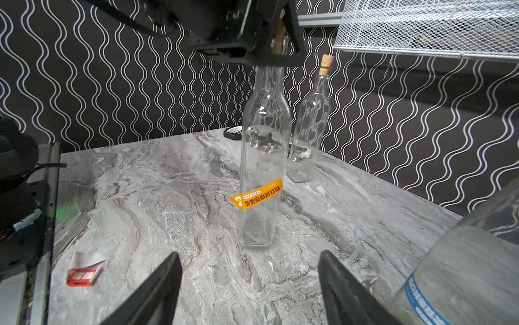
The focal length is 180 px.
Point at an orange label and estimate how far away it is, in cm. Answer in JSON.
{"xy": [257, 194], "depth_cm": 23.4}
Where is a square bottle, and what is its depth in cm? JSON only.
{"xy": [263, 157], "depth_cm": 21.6}
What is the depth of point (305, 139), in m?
0.429
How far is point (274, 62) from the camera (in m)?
0.169
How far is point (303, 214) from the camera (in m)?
0.378
